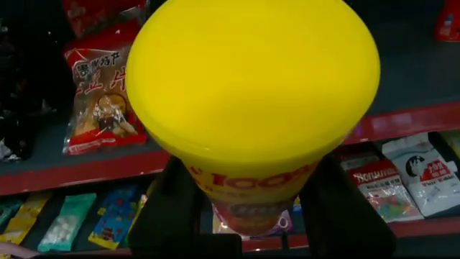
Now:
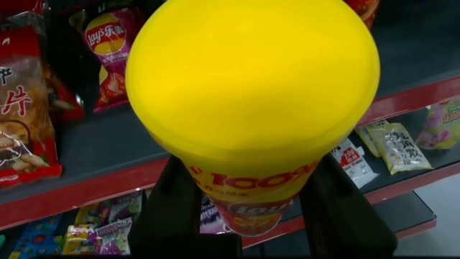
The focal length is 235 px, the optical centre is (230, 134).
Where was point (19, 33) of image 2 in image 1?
[127, 25]
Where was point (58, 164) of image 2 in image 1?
[144, 133]
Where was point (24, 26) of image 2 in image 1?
[130, 19]
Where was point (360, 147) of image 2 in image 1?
[452, 162]
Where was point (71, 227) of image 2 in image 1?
[143, 196]
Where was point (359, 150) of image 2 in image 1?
[450, 164]
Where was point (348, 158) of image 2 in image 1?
[434, 172]
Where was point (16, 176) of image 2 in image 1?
[114, 139]
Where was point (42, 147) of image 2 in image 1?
[134, 118]
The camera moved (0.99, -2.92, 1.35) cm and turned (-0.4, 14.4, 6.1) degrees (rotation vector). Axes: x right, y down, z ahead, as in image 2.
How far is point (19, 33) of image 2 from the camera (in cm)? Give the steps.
Same point in image 1: (127, 25)
Lens distortion: small
Corrected for the turn = (127, 25) rotated by (0.4, -14.4, -6.1) degrees = (31, 21)
Parallax in x = 31 - 19 = 12 px
Pixels from centre = 31 - 230 = -199 px
Depth = (focal length * move right - pixels from centre * move ahead) / parallax = (235 * 0.99 - (-199) * 1.35) / 12 = (232.65 - (-268.65)) / 12 = 501.3 / 12 = 41.8 cm
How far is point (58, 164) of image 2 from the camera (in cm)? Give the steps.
Same point in image 1: (144, 133)
Lens distortion: small
Corrected for the turn = (144, 133) rotated by (0.4, -14.4, -6.1) degrees = (69, 145)
Parallax in y = 145 - 164 = -19 px
Pixels from centre = 145 - 134 = 11 px
Depth = (focal length * move down - pixels from centre * move ahead) / parallax = (235 * (-2.92) - 11 * 1.35) / (-19) = (-686.2 - 14.85) / (-19) = -701.05 / (-19) = 36.9 cm
